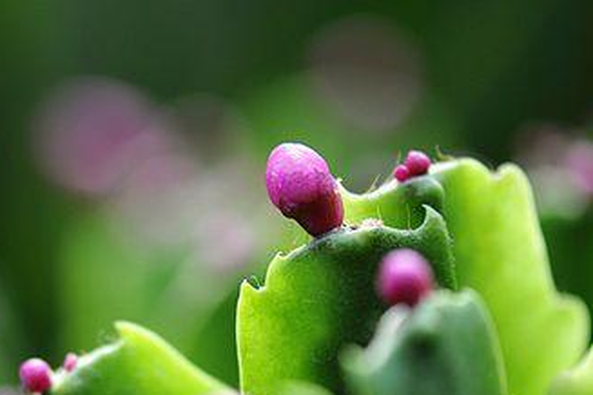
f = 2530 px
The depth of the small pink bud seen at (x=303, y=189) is 227 millimeters.
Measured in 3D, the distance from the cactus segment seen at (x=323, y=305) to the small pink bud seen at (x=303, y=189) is 11 millimeters.
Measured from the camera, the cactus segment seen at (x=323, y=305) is 230 millimeters away.
